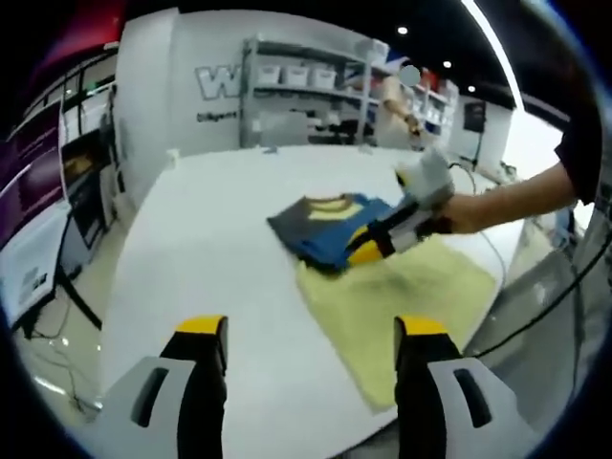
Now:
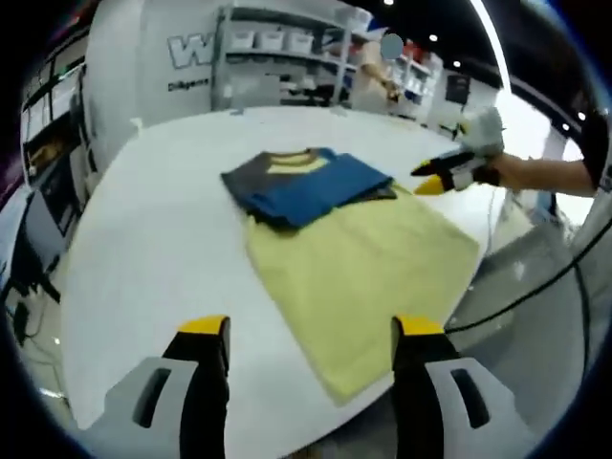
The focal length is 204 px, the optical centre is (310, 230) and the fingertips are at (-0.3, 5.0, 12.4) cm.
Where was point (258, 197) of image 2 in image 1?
[306, 243]
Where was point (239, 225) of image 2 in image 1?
[291, 268]
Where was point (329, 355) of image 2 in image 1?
[369, 372]
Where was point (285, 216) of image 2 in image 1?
[333, 263]
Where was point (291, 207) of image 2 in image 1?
[335, 252]
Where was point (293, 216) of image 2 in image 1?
[337, 261]
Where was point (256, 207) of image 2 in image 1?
[307, 253]
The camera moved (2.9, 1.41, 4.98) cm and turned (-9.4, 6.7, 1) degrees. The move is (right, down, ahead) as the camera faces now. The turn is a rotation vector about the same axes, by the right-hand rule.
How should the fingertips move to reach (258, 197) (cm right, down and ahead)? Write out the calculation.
In image 1: (306, 243)
Lens distortion: small
With the camera's turn undone = (306, 243) rotated by (9.4, -6.7, -1) degrees = (282, 210)
Disparity in x = 282 - 258 = 24 px
Pixels from centre = 282 - 310 = -28 px
Depth = (focal length × move right - pixels from centre × move ahead) / disparity = (204 × 2.9 - (-28) × 4.98) / 24 = (591.6 - (-139.44)) / 24 = 731.04 / 24 = 30.5 cm
Right of the camera ≈ -8.0 cm
Down from the camera ≈ -5.0 cm
Offset = (right, down, depth) - fingertips = (-8.0, -5.0, 30.5) - (-0.3, 5.0, 12.4) = (-7.7, -10.0, 18.1) cm
Between the fingers? no
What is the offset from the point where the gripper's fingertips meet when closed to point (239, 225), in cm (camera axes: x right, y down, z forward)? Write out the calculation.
In image 1: (291, 268)
Lens distortion: too large to triangulate
Depth ≈ 26.9 cm
Right of the camera ≈ -9.8 cm
Down from the camera ≈ -0.7 cm
Offset = (right, down, depth) - fingertips = (-9.8, -0.7, 26.9) - (-0.3, 5.0, 12.4) = (-9.5, -5.7, 14.5) cm
Between the fingers? no
